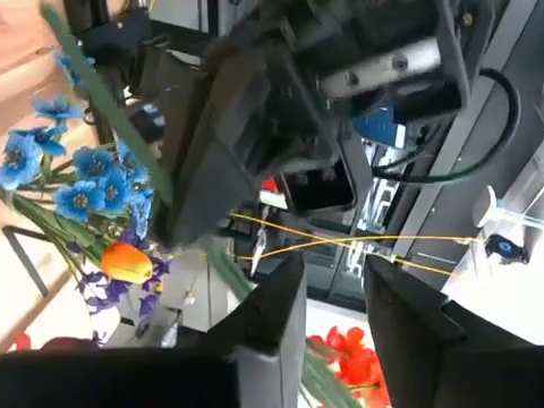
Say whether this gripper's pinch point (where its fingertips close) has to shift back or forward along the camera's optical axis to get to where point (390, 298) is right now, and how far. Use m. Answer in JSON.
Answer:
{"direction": "back", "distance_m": 0.030}

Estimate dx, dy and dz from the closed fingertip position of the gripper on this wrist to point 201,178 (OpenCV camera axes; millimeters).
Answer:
(-44, -27, 21)

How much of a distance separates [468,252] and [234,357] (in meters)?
4.758

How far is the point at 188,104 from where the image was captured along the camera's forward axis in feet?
0.486

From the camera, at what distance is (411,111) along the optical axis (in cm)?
15.2

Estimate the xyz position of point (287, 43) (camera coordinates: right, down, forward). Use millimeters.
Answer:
(6, -62, 141)

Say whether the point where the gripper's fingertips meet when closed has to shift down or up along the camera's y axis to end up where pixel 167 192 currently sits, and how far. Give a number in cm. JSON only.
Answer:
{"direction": "up", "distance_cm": 2.3}

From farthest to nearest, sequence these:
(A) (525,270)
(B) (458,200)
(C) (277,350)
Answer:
(B) (458,200) > (A) (525,270) > (C) (277,350)

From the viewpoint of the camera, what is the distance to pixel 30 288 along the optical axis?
675 millimetres

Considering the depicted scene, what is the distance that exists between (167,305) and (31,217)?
11.365ft

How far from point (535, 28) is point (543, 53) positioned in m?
0.225

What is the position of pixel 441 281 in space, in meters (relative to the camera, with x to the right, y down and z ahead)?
(2.220, 1.017, 4.627)

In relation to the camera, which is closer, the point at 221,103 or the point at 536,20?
the point at 221,103

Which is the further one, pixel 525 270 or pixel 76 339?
pixel 525 270

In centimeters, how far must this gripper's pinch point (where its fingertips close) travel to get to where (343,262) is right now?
509.8

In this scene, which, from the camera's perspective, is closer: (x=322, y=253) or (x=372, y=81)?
(x=372, y=81)

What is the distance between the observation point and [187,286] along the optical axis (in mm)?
4052

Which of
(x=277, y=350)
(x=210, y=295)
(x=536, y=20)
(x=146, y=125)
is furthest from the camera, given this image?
(x=210, y=295)

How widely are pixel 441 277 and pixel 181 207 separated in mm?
5076

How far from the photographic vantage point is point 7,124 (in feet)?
1.784

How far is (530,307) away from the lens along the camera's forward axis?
9.337 feet

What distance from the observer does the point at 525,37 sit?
2749 mm

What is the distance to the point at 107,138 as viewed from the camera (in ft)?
2.458

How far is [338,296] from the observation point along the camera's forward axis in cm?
525.0

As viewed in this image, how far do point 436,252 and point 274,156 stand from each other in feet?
15.560

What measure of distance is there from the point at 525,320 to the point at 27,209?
3533 mm

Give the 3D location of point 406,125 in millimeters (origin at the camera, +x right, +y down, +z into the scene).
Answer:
(58, -34, 154)
